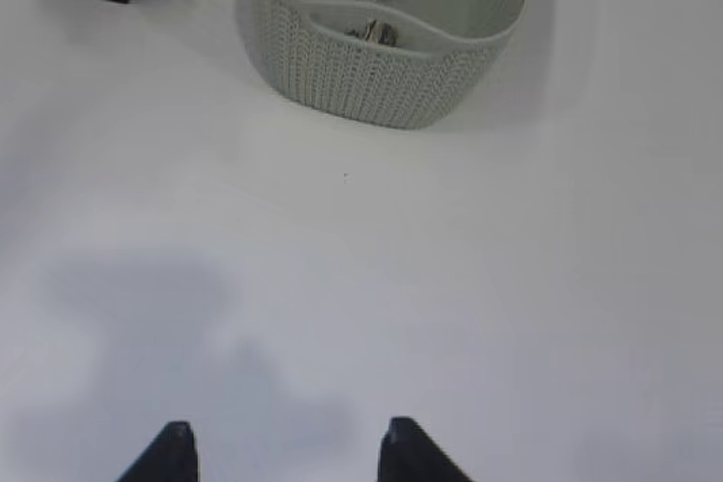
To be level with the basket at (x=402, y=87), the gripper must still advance 11.3in.
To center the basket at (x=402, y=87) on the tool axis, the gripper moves 2.8in right and 1.1in up.
